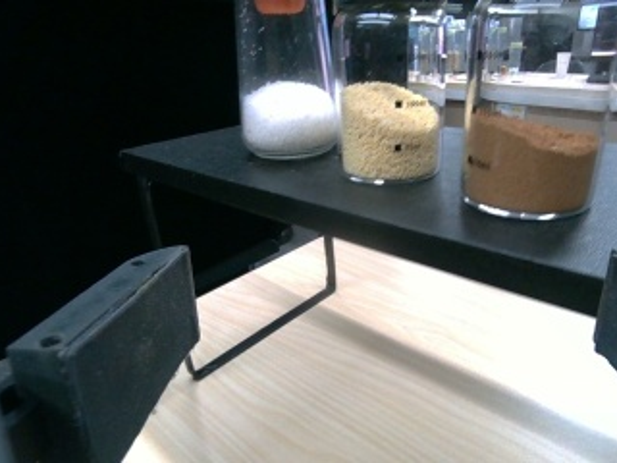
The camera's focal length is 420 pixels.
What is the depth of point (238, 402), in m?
0.372
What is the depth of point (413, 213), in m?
0.185
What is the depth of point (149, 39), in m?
0.869
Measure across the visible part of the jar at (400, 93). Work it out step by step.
Real size ≈ 5.3 cm
Edges: (340, 93), (444, 93)
Apparent size = 444 - 340 = 104 px
